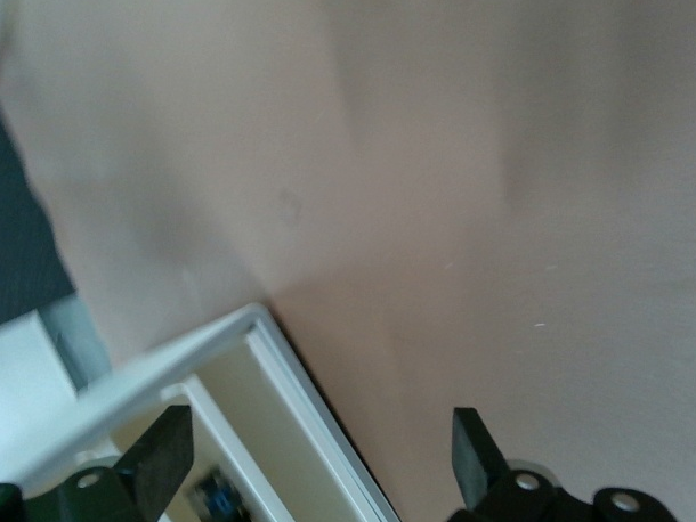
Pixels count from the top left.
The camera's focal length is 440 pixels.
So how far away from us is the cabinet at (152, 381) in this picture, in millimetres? 302 mm
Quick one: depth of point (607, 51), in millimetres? 173 mm
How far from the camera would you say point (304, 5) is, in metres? 0.246 m
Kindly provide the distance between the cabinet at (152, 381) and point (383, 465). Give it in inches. 8.2 in
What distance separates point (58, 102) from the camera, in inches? 18.3 in
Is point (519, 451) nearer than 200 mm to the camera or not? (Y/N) N
